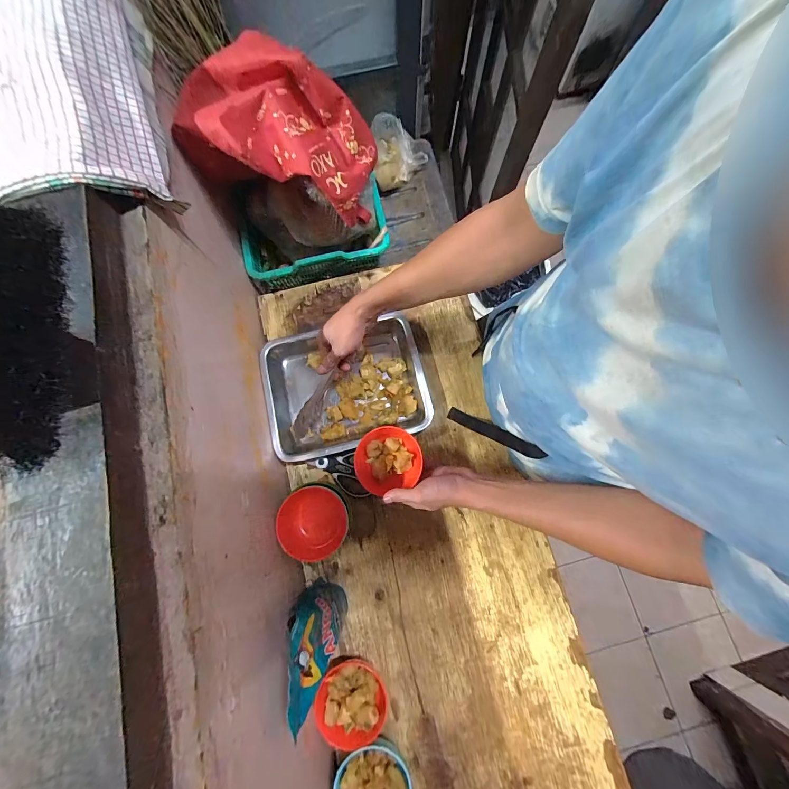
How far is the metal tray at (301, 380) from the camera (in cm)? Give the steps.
Opposite edges: (264, 404), (424, 368)
Physical span ≈ 31.8 cm
Apparent span = √((424 - 264)² + (404 - 368)²) = 164 px
Focal length ≈ 330 px
Depth = focal length × physical span / apparent span = 330 × 31.8 / 164 = 64.0 cm
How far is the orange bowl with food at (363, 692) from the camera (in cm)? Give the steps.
Opposite edges: (351, 657), (351, 751)
Physical span ≈ 15.1 cm
Apparent span = 751 - 657 = 94 px
Depth = focal length × physical span / apparent span = 330 × 15.1 / 94 = 53.0 cm
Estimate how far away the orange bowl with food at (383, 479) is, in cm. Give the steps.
Opposite edges: (383, 425), (383, 496)
Physical span ≈ 11.7 cm
Apparent span = 496 - 425 = 71 px
Depth = focal length × physical span / apparent span = 330 × 11.7 / 71 = 54.4 cm
